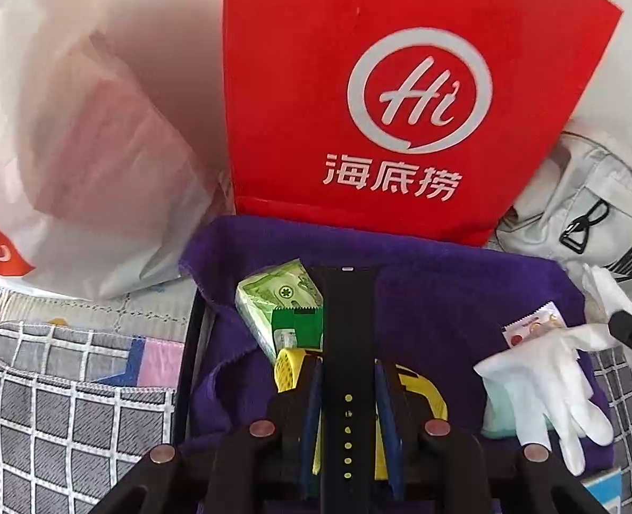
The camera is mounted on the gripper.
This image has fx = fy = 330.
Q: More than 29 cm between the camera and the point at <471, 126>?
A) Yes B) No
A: B) No
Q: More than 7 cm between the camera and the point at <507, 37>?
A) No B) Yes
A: B) Yes
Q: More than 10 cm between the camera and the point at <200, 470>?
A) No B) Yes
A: A) No
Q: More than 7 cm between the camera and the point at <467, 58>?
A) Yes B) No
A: A) Yes
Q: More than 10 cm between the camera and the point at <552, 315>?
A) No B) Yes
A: B) Yes
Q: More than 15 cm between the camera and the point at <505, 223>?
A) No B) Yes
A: B) Yes
